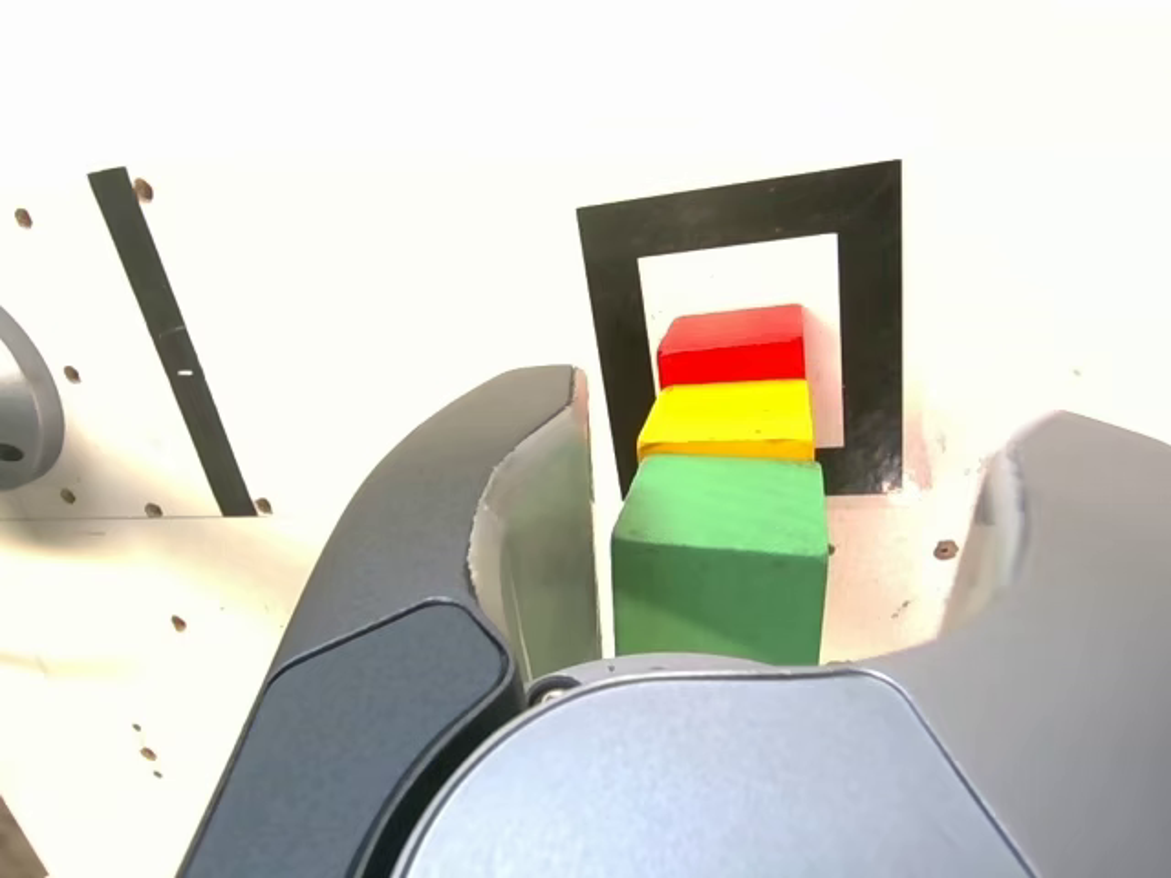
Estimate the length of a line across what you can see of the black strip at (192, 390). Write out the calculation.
Real size ~ 14.9 cm
Endpoints: (106, 171), (242, 516)
Size in pixels = sqrt((242 - 106)**2 + (516 - 171)**2) = 371 px
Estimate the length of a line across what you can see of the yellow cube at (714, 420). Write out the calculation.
Real size ~ 4.0 cm
Endpoints: (646, 420), (813, 420)
Size in pixels = 813 - 646 = 167 px
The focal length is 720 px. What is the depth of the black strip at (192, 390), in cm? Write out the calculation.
Distance = focal length * real size / size in pixels = 720 * 14.9 / 371 = 28.9 cm
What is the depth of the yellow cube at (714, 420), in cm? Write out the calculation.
Distance = focal length * real size / size in pixels = 720 * 4.0 / 167 = 17.2 cm
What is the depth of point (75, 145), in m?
0.268
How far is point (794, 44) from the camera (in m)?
0.196
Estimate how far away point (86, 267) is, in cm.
28.9
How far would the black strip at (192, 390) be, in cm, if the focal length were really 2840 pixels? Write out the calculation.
Distance = focal length * real size / size in pixels = 2840 * 14.9 / 371 = 114.1 cm
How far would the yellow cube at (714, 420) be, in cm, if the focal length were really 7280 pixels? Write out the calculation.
Distance = focal length * real size / size in pixels = 7280 * 4.0 / 167 = 174.4 cm
